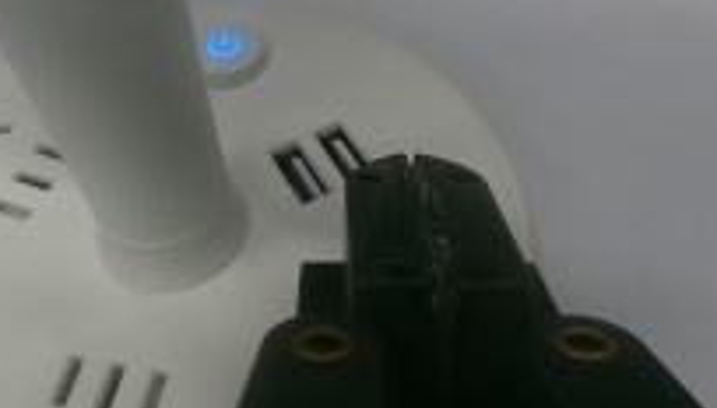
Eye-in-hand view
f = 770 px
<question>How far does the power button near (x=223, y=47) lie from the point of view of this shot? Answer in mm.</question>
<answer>about 143 millimeters</answer>
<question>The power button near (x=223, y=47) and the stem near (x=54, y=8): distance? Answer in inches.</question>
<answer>about 2.7 inches</answer>
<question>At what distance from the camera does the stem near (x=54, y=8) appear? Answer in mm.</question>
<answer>about 76 millimeters</answer>
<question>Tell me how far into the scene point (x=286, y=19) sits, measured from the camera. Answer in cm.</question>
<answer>about 15.1 centimeters</answer>
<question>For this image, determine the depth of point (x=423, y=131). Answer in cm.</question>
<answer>about 13.5 centimeters</answer>
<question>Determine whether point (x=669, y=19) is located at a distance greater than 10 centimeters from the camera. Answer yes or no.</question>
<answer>yes</answer>
